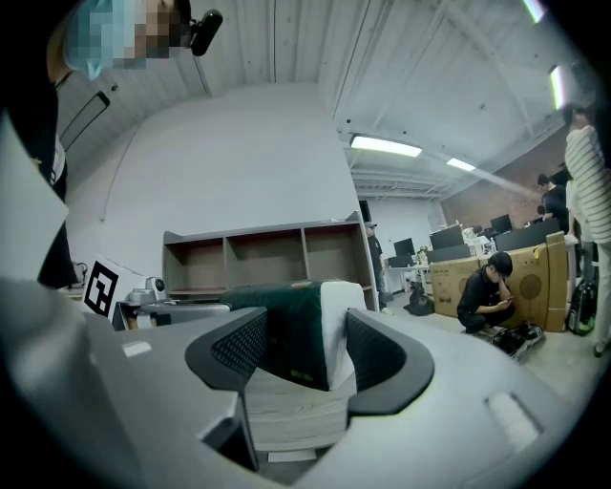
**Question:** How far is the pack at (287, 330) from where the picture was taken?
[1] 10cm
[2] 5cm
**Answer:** 1

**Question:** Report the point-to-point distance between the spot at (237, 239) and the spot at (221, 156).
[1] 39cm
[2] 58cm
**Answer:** 2

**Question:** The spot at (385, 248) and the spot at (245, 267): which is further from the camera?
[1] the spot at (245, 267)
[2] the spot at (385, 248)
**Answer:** 2

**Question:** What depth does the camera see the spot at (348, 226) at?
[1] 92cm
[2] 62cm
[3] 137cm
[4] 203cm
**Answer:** 2

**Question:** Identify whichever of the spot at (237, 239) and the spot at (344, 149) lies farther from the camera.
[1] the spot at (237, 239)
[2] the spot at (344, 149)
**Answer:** 2

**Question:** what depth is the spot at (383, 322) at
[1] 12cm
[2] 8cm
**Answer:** 2

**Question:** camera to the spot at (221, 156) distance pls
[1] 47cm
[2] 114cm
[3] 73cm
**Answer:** 3

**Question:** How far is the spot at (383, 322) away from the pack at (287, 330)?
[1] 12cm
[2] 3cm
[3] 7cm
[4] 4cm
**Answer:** 3

